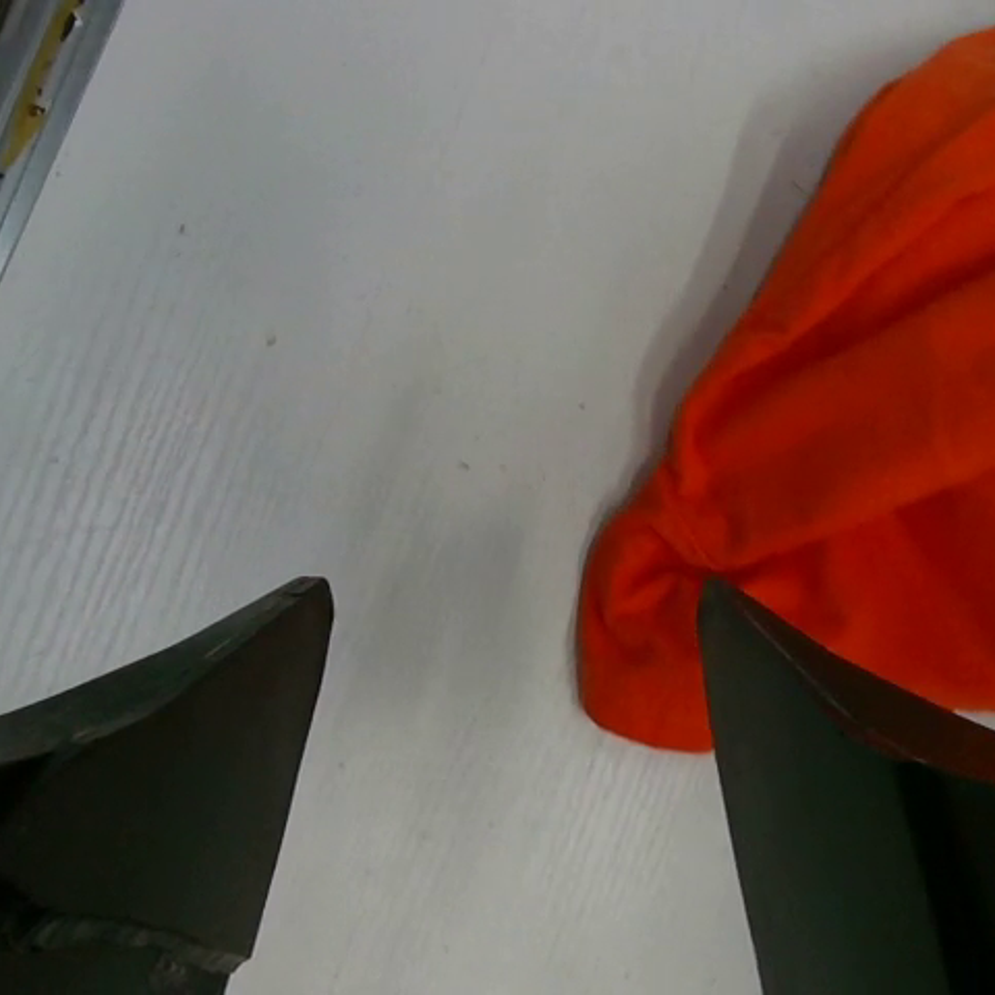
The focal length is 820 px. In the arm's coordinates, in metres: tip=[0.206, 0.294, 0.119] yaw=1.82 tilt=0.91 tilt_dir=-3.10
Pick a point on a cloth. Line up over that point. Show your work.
Cloth: pixel (940, 450)
Spot straight below the gripper: (440, 564)
Gap right in the image ~ 0.122 m
Gap up in the image ~ 0.032 m
Image right, in the arm's axes = (cos(yaw), sin(yaw)) = (cos(1.82), sin(1.82)) = (-0.247, 0.969)
Image up, in the arm's axes = (-sin(yaw), cos(yaw)) = (-0.969, -0.247)
Move = gap right * image right + gap up * image up = 0.122 * (-0.247, 0.969) + 0.032 * (-0.969, -0.247) = (-0.061, 0.110) m
New position = tip + move = (0.206, 0.294) + (-0.061, 0.110) = (0.145, 0.404) m
Length of the move = sqrt((-0.061)**2 + 0.110**2) = 0.126 m
Lined up to begin with (within 0.02 m)? 0.126 >= 0.02, so no
